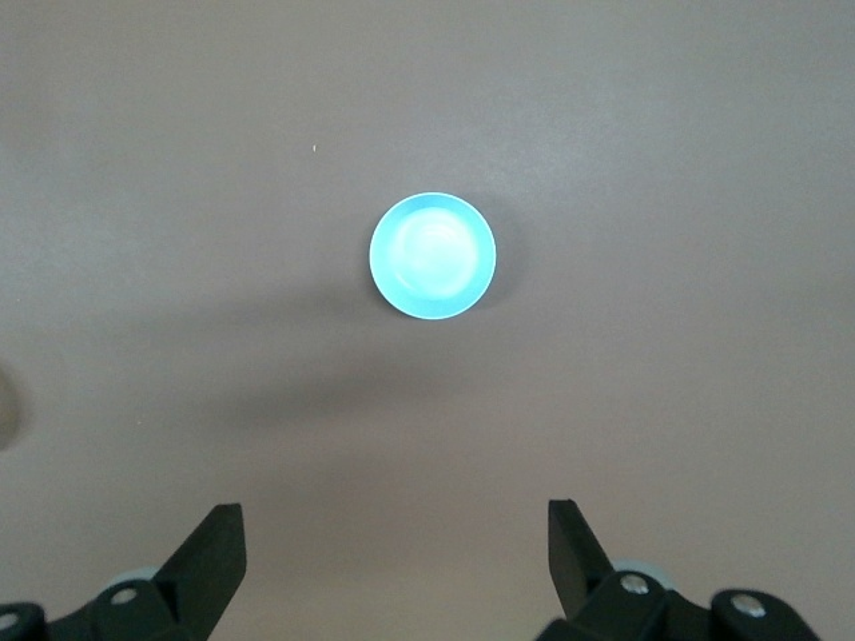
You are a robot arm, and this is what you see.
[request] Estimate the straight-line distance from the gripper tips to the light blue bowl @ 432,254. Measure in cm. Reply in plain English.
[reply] 38.9 centimetres.
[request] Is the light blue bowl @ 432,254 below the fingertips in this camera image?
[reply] No.
